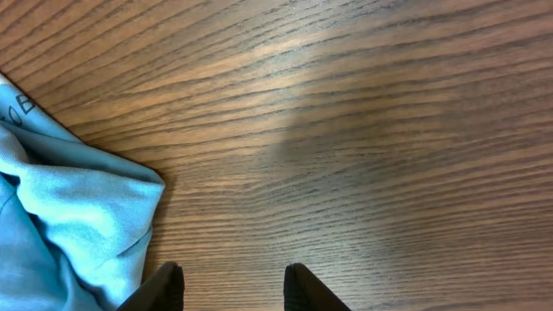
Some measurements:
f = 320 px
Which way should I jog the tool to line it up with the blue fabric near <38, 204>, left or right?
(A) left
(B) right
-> (A) left
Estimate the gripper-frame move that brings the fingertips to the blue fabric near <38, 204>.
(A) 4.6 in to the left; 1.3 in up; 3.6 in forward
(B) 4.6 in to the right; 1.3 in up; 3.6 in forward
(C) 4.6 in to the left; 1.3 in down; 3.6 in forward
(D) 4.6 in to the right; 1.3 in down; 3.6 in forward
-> (C) 4.6 in to the left; 1.3 in down; 3.6 in forward
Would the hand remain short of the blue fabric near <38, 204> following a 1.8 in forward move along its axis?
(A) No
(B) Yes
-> (B) Yes
